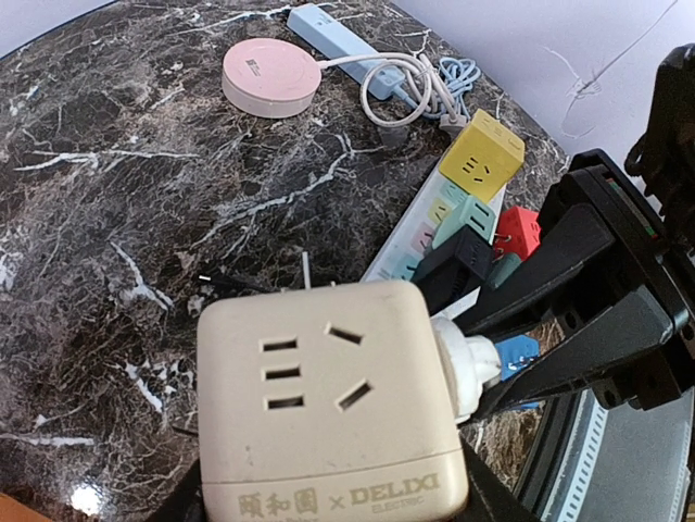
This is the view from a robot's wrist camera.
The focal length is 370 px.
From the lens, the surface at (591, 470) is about 12.9 inches away.
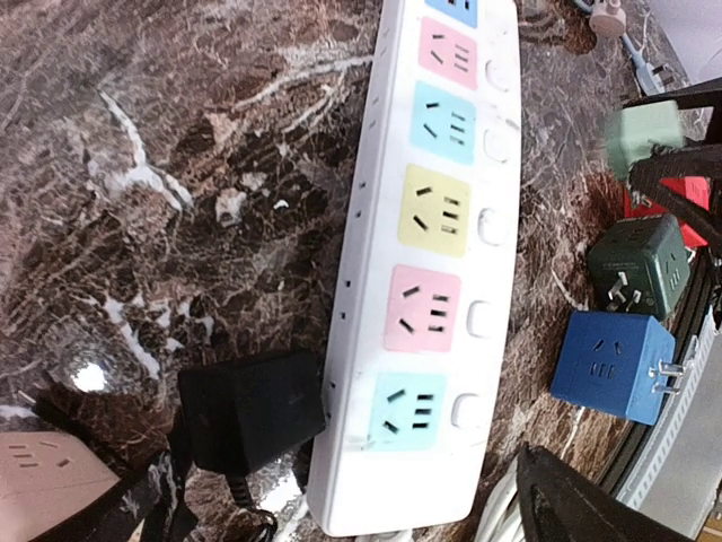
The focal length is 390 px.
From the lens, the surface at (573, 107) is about 9.5 inches away.
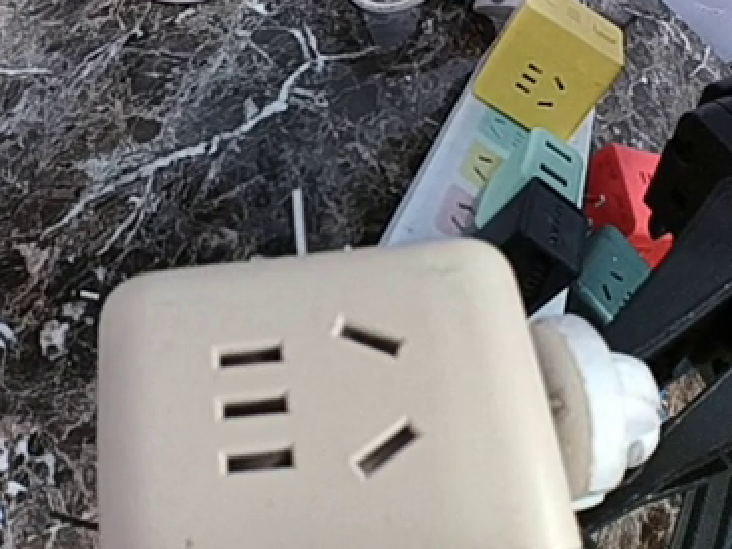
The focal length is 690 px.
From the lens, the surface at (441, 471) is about 2.9 inches away.
